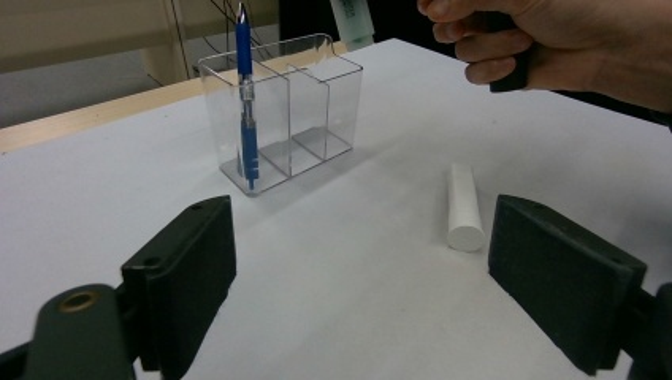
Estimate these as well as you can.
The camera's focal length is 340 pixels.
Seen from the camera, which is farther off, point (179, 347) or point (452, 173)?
point (452, 173)
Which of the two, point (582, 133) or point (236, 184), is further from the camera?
point (582, 133)
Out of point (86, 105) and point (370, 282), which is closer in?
point (370, 282)
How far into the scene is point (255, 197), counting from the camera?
about 293 mm
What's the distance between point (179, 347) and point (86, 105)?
about 2139 mm
